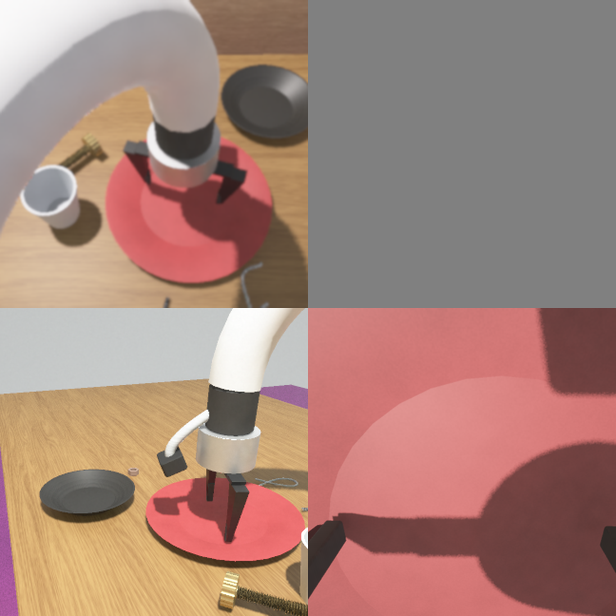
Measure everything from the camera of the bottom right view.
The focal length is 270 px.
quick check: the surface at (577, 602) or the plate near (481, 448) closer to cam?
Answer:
The plate near (481, 448)
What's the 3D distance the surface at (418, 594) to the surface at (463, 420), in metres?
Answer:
0.087 m
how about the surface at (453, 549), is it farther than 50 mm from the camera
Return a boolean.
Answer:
True
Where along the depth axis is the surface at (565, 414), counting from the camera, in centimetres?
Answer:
9.4 cm
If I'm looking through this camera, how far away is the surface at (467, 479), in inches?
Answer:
4.2 in
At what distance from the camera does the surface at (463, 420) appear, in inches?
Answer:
3.8 in
